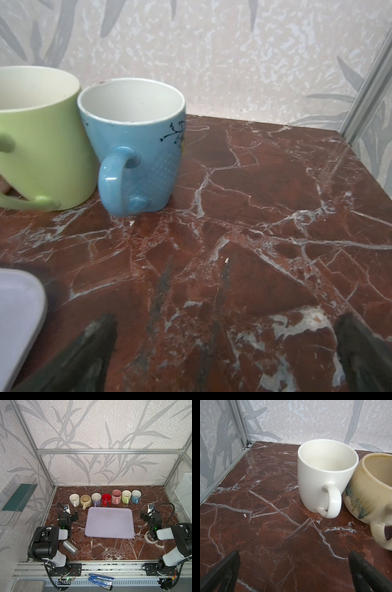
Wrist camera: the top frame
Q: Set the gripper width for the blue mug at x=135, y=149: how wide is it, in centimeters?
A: That'd be about 7.0 centimeters.
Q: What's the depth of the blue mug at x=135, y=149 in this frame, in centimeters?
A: 16.4 centimeters or so.
